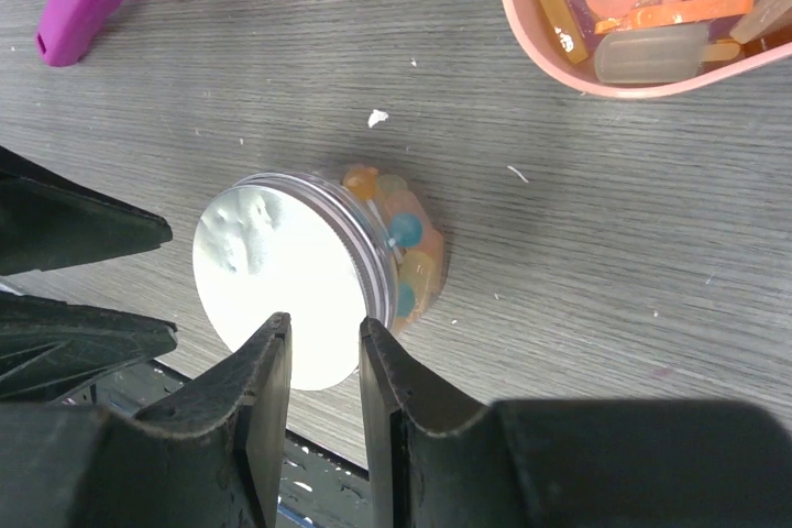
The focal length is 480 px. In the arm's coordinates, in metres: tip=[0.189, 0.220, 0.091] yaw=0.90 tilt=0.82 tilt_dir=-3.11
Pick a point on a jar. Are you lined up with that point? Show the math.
Jar: pixel (285, 281)
Going straight down, the gripper lands at: (348, 313)
Offset right in the image ≈ -0.025 m
Offset up in the image ≈ 0.007 m
Image right, in the arm's axes = (cos(yaw), sin(yaw)) = (cos(0.90), sin(0.90)) = (0.622, 0.783)
Image up, in the arm's axes = (-sin(yaw), cos(yaw)) = (-0.783, 0.622)
Move = offset right * image right + offset up * image up = -0.025 * (0.622, 0.783) + 0.007 * (-0.783, 0.622) = (-0.021, -0.015) m
New position = tip + move = (0.189, 0.220) + (-0.021, -0.015) = (0.168, 0.205) m
Distance to move = sqrt((-0.021)^2 + (-0.015)^2) = 0.026 m
Lined up (within 0.02 m)? 0.026 >= 0.02, so no
